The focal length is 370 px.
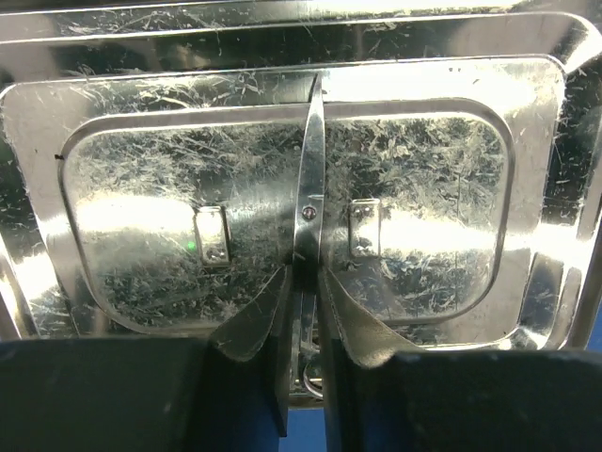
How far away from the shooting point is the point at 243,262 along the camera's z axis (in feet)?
0.487

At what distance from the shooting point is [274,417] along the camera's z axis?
0.102m

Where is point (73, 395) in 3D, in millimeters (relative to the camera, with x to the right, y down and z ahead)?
(-20, 14, 31)

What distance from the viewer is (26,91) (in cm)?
12.4

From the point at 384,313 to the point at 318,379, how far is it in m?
0.043

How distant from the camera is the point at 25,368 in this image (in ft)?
0.107

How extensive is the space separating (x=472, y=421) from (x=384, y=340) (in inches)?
1.90

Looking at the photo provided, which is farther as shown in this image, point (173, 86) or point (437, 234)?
point (437, 234)

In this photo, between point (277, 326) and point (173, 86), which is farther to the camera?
point (173, 86)

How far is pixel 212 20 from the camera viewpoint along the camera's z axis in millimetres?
117

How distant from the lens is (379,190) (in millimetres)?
138

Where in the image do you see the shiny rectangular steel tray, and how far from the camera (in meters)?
[282, 28], 0.117 meters

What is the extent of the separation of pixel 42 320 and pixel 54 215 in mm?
49

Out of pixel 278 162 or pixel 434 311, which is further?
pixel 434 311

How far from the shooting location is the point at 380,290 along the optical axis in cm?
15.4

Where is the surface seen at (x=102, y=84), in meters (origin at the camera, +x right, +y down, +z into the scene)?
(-0.069, -0.050, 0.123)

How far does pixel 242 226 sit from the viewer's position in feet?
0.468

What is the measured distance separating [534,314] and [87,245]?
187mm
